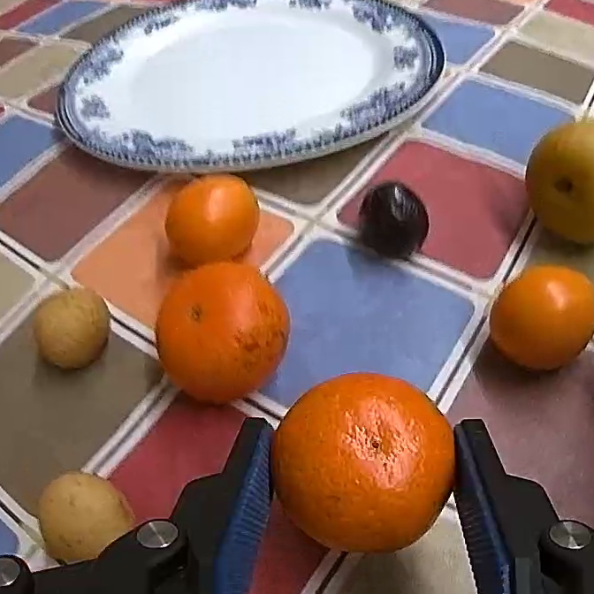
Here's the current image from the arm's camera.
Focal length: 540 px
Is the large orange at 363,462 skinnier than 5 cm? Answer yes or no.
yes
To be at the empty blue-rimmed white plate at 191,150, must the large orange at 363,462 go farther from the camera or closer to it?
farther
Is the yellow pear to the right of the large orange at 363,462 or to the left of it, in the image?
right
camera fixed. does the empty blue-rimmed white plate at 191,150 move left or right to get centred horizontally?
right
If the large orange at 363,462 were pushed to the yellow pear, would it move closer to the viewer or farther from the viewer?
farther
